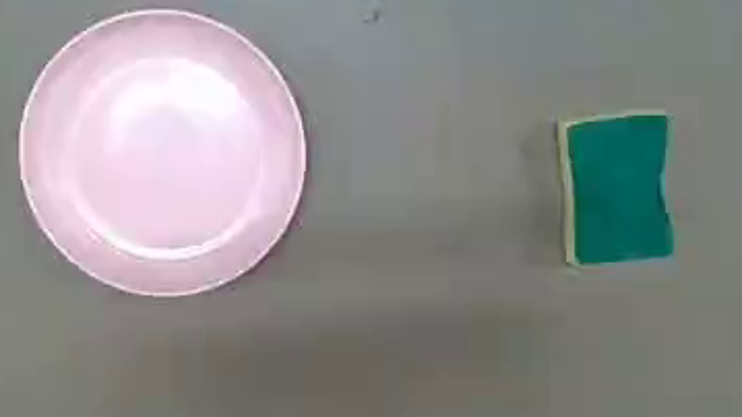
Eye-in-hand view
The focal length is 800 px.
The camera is 576mm above the tabletop.
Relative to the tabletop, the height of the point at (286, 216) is 21mm.
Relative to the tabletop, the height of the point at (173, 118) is 0mm.
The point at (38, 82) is 24mm above the tabletop.
